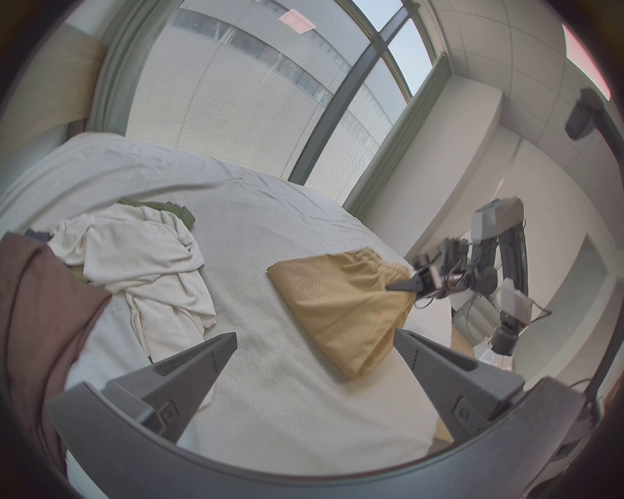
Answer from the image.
Of the spot at (181,345) and the spot at (434,136), the camera is farther from the spot at (434,136).
The actual distance between the spot at (336,133) and the spot at (181,345) is close to 1.69 m.
From the spot at (394,188) to the spot at (385,377) it is 2.12 m.
